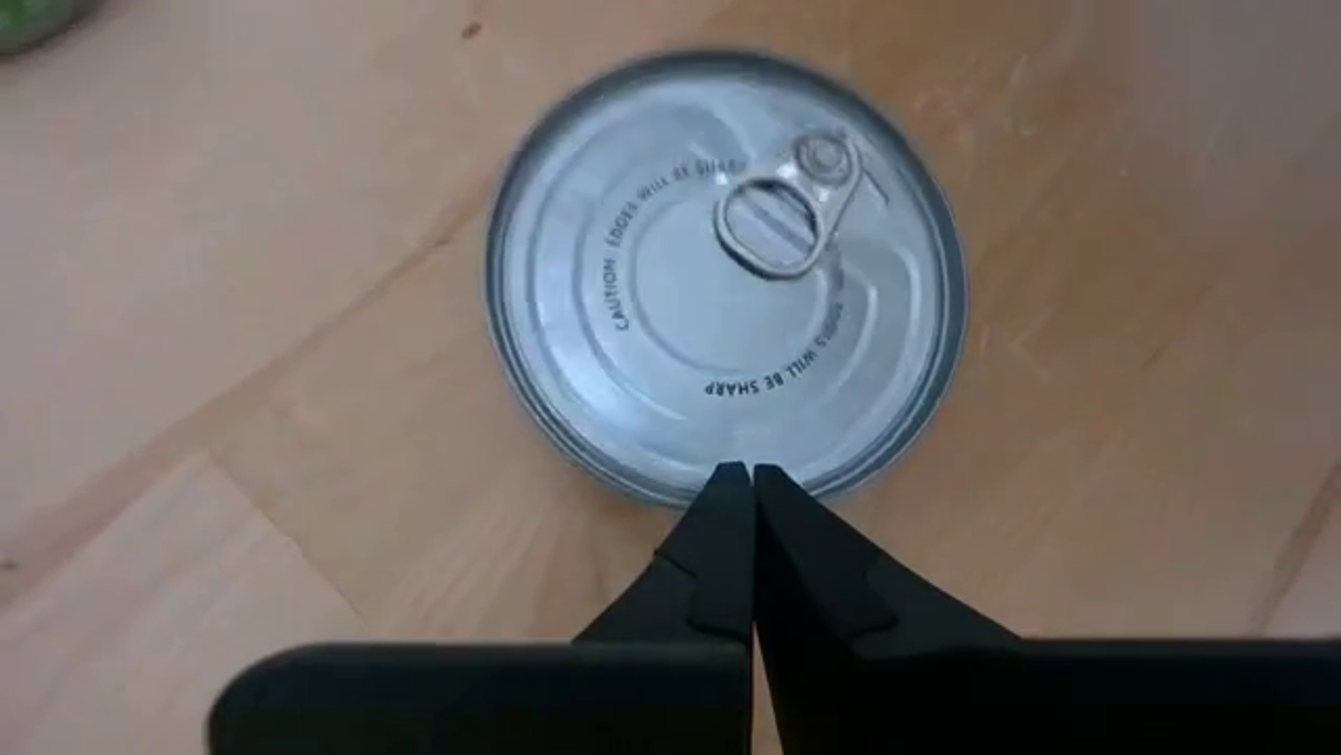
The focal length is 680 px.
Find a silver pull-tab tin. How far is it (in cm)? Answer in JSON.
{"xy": [730, 273], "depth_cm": 13.1}
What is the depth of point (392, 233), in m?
0.150
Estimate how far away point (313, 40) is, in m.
0.160
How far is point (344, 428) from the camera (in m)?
0.138
